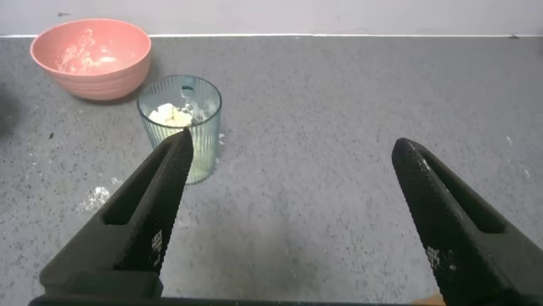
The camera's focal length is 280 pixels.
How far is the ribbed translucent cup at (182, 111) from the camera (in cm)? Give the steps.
Physical size ≈ 12.8 cm
Opposite edges: (167, 76), (209, 175)
Size in pixels = sqrt((209 - 167)^2 + (175 - 76)^2) = 108 px
Distance from the camera = focal length * physical size / size in pixels = 280 * 12.8 / 108 = 33.2 cm
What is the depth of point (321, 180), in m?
0.38
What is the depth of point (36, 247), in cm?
27.6
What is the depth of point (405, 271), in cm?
31.3
